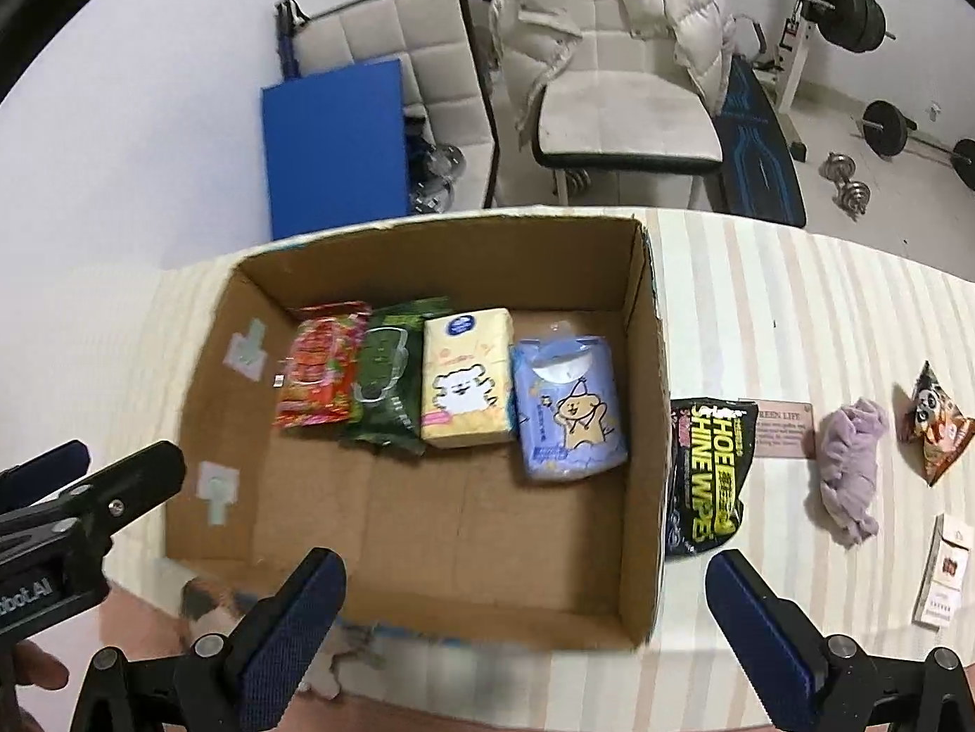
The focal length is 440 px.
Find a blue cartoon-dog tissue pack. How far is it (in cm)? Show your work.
Position in the image: (568, 402)
Edge pixels: (555, 333), (579, 478)
Apparent size = √((579 - 555)² + (478 - 333)²) = 147 px
Actual size ≈ 10.0 cm
Depth = focal length × actual size / apparent size = 440 × 10.0 / 147 = 29.9 cm
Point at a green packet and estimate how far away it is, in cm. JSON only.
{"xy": [388, 364], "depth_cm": 30.2}
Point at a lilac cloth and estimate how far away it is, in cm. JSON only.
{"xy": [850, 431], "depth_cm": 26.0}
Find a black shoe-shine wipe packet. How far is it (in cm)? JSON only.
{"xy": [712, 431], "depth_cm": 29.1}
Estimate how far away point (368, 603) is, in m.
0.251
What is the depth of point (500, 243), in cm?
27.6
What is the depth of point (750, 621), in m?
0.081
